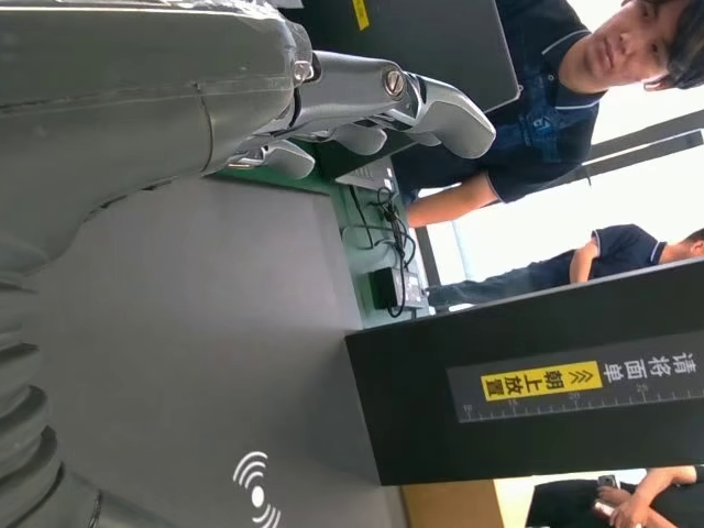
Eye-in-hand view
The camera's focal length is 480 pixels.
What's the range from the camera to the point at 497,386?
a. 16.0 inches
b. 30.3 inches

a

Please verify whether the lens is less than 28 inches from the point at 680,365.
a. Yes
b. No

a

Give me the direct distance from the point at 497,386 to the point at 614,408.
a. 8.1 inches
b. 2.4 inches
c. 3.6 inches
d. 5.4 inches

c

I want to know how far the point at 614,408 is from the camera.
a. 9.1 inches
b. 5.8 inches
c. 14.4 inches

c

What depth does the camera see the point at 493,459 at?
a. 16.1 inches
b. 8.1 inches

a

